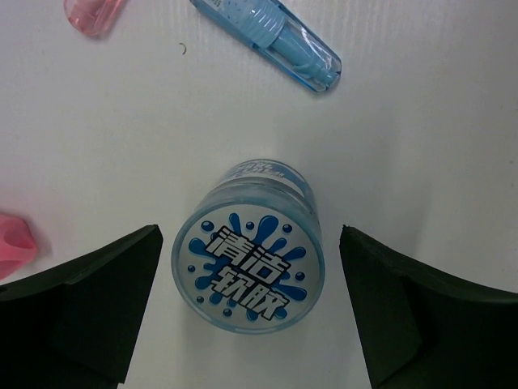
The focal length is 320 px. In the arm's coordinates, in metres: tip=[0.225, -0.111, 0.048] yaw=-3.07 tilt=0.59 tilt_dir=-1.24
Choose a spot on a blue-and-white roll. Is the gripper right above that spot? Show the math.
Blue-and-white roll: at (248, 272)
Going straight down, the gripper lands at: (247, 234)
Offset right in the image ≈ 0.004 m
Offset up in the image ≈ -0.007 m
Image right, in the arm's axes = (cos(yaw), sin(yaw)) = (cos(-3.07), sin(-3.07)) = (-0.997, -0.072)
Image up, in the arm's axes = (-sin(yaw), cos(yaw)) = (0.072, -0.997)
Move = offset right * image right + offset up * image up = 0.004 * (-0.997, -0.072) + (-0.007) * (0.072, -0.997) = (-0.004, 0.007) m
Goal = tip + move = (0.225, -0.111) + (-0.004, 0.007) = (0.221, -0.104) m
Distance to move = sqrt((-0.004)^2 + 0.007^2) = 0.008 m
Lined up (within 0.02 m)? 0.008 < 0.02, so yes
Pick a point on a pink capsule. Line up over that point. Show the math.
Pink capsule: at (93, 12)
Going straight down, the gripper lands at: (247, 234)
Offset right in the image ≈ -0.087 m
Offset up in the image ≈ 0.104 m
Image right, in the arm's axes = (cos(yaw), sin(yaw)) = (cos(-3.07), sin(-3.07)) = (-0.997, -0.072)
Image up, in the arm's axes = (-sin(yaw), cos(yaw)) = (0.072, -0.997)
Move = offset right * image right + offset up * image up = -0.087 * (-0.997, -0.072) + 0.104 * (0.072, -0.997) = (0.094, -0.097) m
Goal = tip + move = (0.225, -0.111) + (0.094, -0.097) = (0.319, -0.208) m
Distance to move = sqrt(0.094^2 + (-0.097)^2) = 0.135 m
Lined up to begin with (within 0.02 m)? 0.135 >= 0.02, so no
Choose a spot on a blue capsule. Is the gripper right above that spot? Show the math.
Blue capsule: at (271, 36)
Going straight down, the gripper lands at: (247, 234)
Offset right in the image ≈ 0.006 m
Offset up in the image ≈ 0.090 m
Image right, in the arm's axes = (cos(yaw), sin(yaw)) = (cos(-3.07), sin(-3.07)) = (-0.997, -0.072)
Image up, in the arm's axes = (-sin(yaw), cos(yaw)) = (0.072, -0.997)
Move = offset right * image right + offset up * image up = 0.006 * (-0.997, -0.072) + 0.090 * (0.072, -0.997) = (0.000, -0.090) m
Goal = tip + move = (0.225, -0.111) + (0.000, -0.090) = (0.225, -0.201) m
Distance to move = sqrt(0.000^2 + (-0.090)^2) = 0.090 m
Lined up (within 0.02 m)? 0.090 >= 0.02, so no
